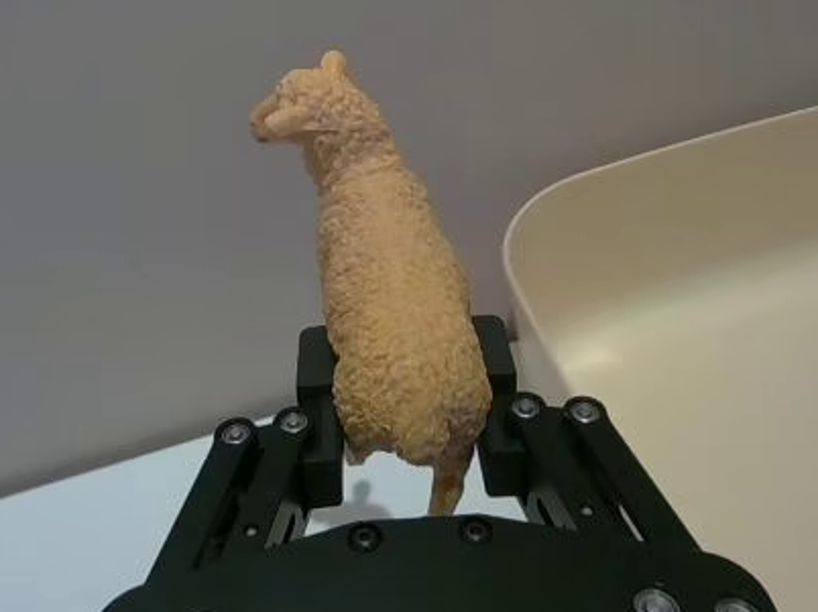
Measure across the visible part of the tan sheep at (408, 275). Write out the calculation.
True size ≈ 2.9 cm
Opposite edges: (322, 302), (459, 261)
Size in pixels = √((459 − 322)² + (302 − 261)²) = 143 px
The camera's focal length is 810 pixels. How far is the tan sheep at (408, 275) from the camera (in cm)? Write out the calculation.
Distance from the camera = focal length × true size ÷ size in pixels = 810 × 2.9 ÷ 143 = 16.4 cm
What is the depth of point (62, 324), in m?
0.292
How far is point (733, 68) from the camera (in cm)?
32.6
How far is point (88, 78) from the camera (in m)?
0.255
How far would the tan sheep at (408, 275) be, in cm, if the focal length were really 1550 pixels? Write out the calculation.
Distance from the camera = focal length × true size ÷ size in pixels = 1550 × 2.9 ÷ 143 = 31.4 cm
